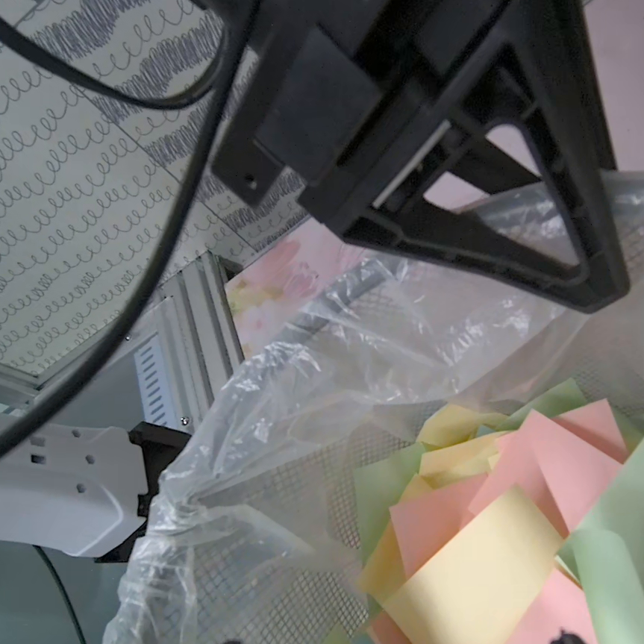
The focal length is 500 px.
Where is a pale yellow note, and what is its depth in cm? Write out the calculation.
Position in the image: (453, 463)
Opposite edges: (419, 474), (497, 451)
Apparent size = √((497 − 419)² + (474 − 451)²) = 81 px
Real size ≈ 3.7 cm
Depth = focal length × real size / apparent size = 500 × 3.7 / 81 = 22.8 cm
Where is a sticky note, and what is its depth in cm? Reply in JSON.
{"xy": [463, 600], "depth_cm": 19.4}
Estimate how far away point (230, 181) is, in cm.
11.3
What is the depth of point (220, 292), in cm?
57.5
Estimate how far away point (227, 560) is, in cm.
16.4
